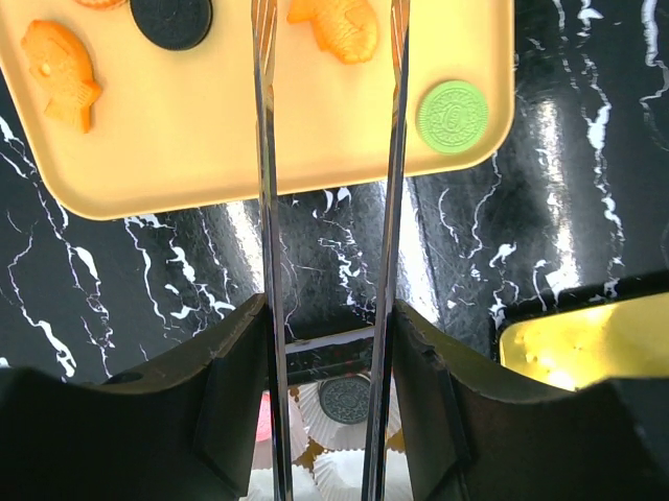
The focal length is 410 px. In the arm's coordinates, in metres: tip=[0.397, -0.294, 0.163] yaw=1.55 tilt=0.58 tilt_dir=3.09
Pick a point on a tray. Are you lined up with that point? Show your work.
Tray: at (170, 141)
Where the gripper would land: (328, 222)
Gap right in the picture ≈ -0.105 m
Gap up in the picture ≈ 0.055 m
Picture right, in the arm's axes = (cos(yaw), sin(yaw)) = (cos(1.55), sin(1.55)) = (0.021, 1.000)
Picture up, in the arm's axes = (-sin(yaw), cos(yaw)) = (-1.000, 0.021)
Move = gap right × picture right + gap up × picture up = -0.105 × (0.021, 1.000) + 0.055 × (-1.000, 0.021) = (-0.057, -0.104) m
Goal = tip + move = (0.397, -0.294) + (-0.057, -0.104) = (0.340, -0.398) m
Distance to move = √((-0.057)² + (-0.104)²) = 0.119 m
Lined up (within 0.02 m)? 0.119 ≥ 0.02, so no
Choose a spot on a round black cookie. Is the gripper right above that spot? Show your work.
Round black cookie: at (175, 25)
Where the gripper would land: (328, 222)
Gap right in the picture ≈ -0.092 m
Gap up in the picture ≈ 0.122 m
Picture right, in the arm's axes = (cos(yaw), sin(yaw)) = (cos(1.55), sin(1.55)) = (0.021, 1.000)
Picture up, in the arm's axes = (-sin(yaw), cos(yaw)) = (-1.000, 0.021)
Move = gap right × picture right + gap up × picture up = -0.092 × (0.021, 1.000) + 0.122 × (-1.000, 0.021) = (-0.124, -0.089) m
Goal = tip + move = (0.397, -0.294) + (-0.124, -0.089) = (0.273, -0.383) m
Distance to move = √((-0.124)² + (-0.089)²) = 0.153 m
Lined up (within 0.02 m)? 0.153 ≥ 0.02, so no
